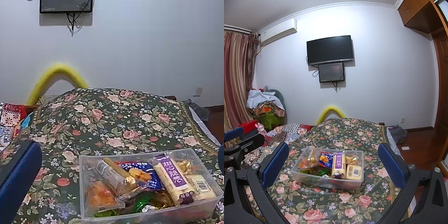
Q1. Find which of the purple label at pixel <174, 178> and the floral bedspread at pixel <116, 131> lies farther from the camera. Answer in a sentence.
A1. The floral bedspread is more distant.

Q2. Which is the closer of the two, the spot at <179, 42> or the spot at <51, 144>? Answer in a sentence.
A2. It's the spot at <51, 144>.

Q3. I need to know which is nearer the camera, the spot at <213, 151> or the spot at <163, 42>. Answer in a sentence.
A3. Pretty sure it's the spot at <213, 151>.

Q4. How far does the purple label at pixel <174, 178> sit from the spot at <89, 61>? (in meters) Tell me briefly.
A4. Roughly 1.43 meters in a straight line.

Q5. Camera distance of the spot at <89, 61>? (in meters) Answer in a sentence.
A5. Its depth is about 1.65 meters.

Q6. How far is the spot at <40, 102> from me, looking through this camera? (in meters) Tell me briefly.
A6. Looks like 1.69 meters.

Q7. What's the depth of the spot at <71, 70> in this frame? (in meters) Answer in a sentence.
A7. Its depth is about 1.64 meters.

